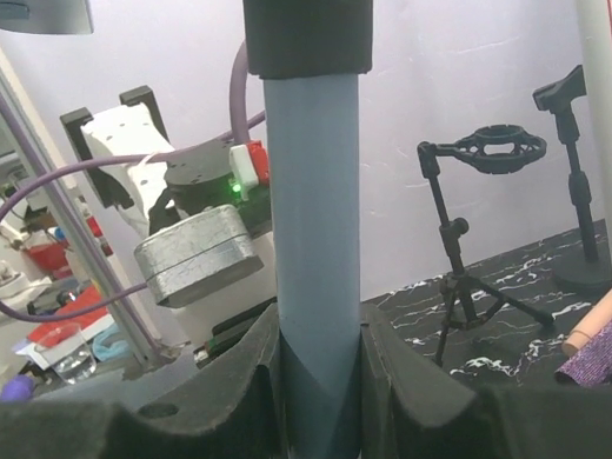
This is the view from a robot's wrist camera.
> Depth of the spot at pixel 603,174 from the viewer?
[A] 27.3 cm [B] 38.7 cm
[B]
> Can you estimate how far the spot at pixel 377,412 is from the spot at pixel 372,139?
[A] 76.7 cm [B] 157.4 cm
[A]
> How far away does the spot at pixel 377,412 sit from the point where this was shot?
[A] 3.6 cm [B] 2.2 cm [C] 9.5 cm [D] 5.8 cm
[C]
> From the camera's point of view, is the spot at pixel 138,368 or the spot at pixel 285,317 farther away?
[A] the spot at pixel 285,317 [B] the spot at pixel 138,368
[B]
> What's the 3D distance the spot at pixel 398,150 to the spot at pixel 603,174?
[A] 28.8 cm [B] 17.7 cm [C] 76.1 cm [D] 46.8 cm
[D]
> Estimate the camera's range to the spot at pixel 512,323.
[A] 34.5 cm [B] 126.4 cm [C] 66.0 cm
[C]
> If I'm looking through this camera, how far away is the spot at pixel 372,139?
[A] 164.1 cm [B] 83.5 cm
[B]
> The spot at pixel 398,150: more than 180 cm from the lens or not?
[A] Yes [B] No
[B]
